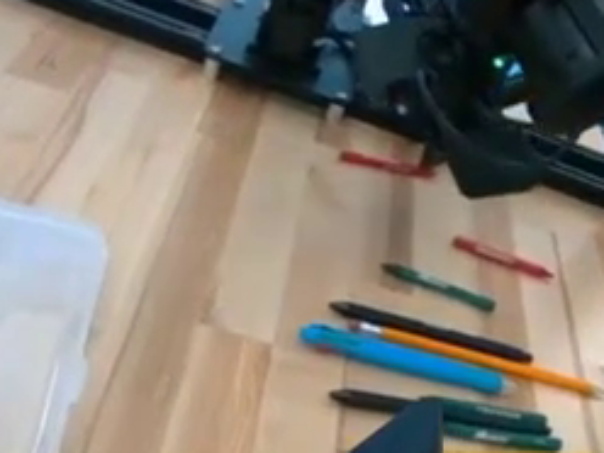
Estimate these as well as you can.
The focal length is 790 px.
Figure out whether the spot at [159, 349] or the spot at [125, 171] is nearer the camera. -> the spot at [159, 349]
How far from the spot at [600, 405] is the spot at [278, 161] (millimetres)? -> 304 mm
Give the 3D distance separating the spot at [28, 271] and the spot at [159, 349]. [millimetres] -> 82 mm
